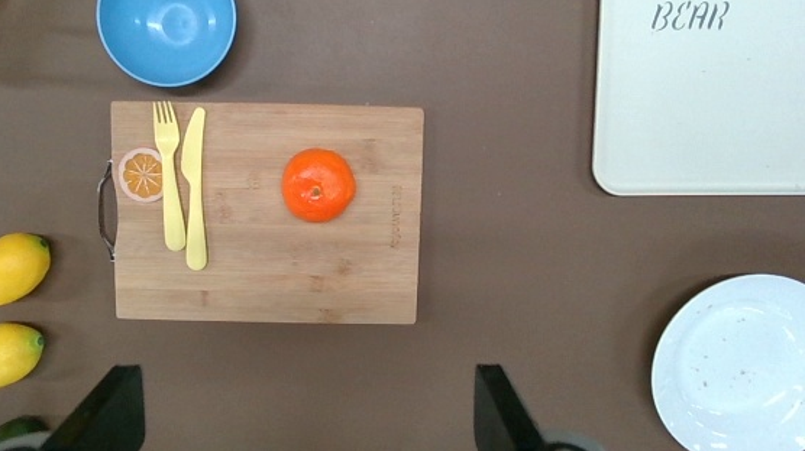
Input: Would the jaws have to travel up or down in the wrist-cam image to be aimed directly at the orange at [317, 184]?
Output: up
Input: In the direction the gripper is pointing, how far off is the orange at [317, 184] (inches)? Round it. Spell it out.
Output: fifteen inches
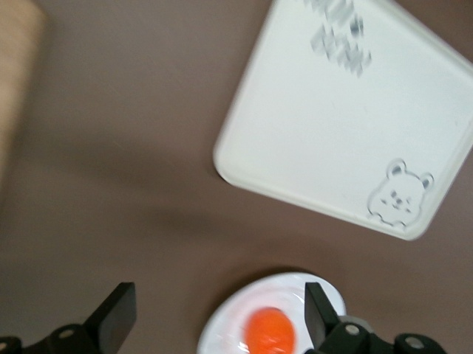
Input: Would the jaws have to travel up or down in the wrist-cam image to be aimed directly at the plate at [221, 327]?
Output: down
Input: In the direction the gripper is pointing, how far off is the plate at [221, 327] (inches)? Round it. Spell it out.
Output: nine inches
